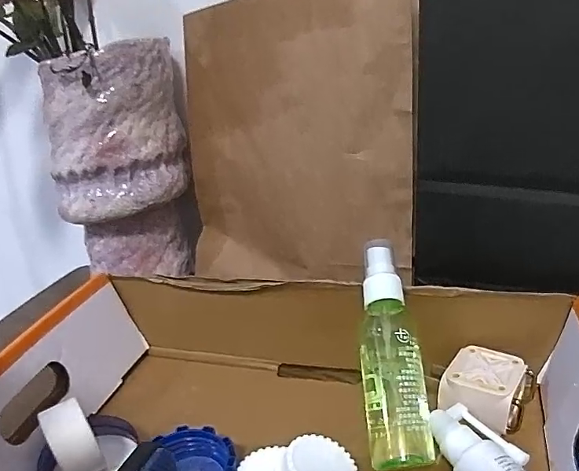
Check the photo: how much farther is the spot at pixel column 371, row 42 than the green spray bottle at column 397, row 391?
Answer: ~9.4 cm
The spot at pixel column 437, row 369 and the beige cube at column 478, row 387: which of them is farther from the lens?
Answer: the spot at pixel column 437, row 369
Using depth, how far is the green spray bottle at column 397, row 391 from the beige cube at column 478, row 387?
Answer: ~4.9 cm
Which would the camera see as farther away: the spot at pixel column 97, row 424 or the spot at pixel column 71, row 136?
Answer: the spot at pixel column 71, row 136
How far is it from the spot at pixel column 565, row 467 over to the spot at pixel column 97, row 424?
Answer: ~26.9 cm
distance camera the spot at pixel column 423, row 422
Answer: ~21.1 cm
Based on this photo, what's the distance between the spot at pixel column 415, row 355 and the spot at pixel column 371, row 42?
Answer: ~21.2 cm
Quick one: depth of the spot at pixel column 565, row 467?
Answer: ~18.2 cm
